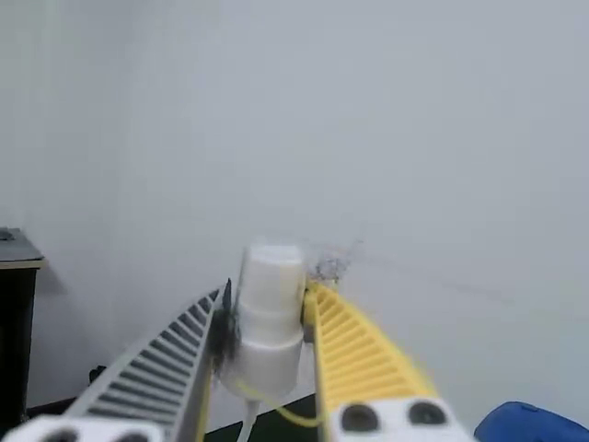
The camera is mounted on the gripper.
* **less depth (pixel (440, 233) vs pixel (388, 427)):** Pixel (388, 427).
* **less depth (pixel (378, 115) vs pixel (565, 366)):** Pixel (565, 366).
* **less depth (pixel (394, 276) vs pixel (522, 317)):** Pixel (522, 317).
* **camera depth of pixel (116, 107):** 1.314 m.
